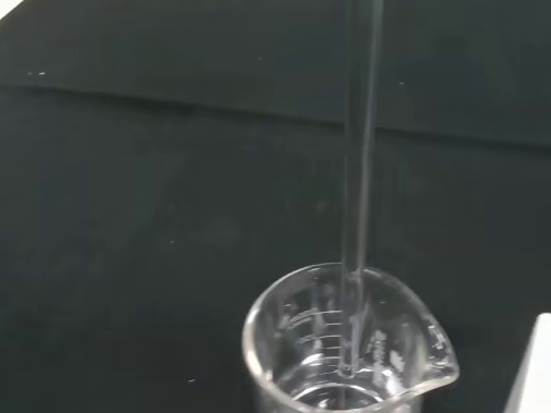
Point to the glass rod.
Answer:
[360, 160]

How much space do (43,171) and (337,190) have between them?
20.6 cm

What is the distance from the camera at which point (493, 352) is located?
341mm

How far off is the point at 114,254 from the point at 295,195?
12.1 centimetres

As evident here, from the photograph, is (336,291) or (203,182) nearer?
(336,291)

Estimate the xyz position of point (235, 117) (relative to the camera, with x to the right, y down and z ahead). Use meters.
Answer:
(-0.031, -0.068, 0.505)

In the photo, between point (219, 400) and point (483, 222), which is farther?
point (483, 222)

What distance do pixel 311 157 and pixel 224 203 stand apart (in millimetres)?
73

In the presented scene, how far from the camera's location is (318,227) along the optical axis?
16.29 inches

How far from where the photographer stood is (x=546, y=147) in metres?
0.458

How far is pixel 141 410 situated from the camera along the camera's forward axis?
0.328 metres

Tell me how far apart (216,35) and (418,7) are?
186 millimetres

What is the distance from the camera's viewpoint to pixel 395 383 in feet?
0.914

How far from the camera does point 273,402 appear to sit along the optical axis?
22.7 cm

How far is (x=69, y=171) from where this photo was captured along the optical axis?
0.468 meters

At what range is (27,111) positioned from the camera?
1.725 ft

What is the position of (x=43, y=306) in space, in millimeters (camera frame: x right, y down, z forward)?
(-132, 57, 380)

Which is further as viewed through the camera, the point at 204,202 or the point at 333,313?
the point at 204,202
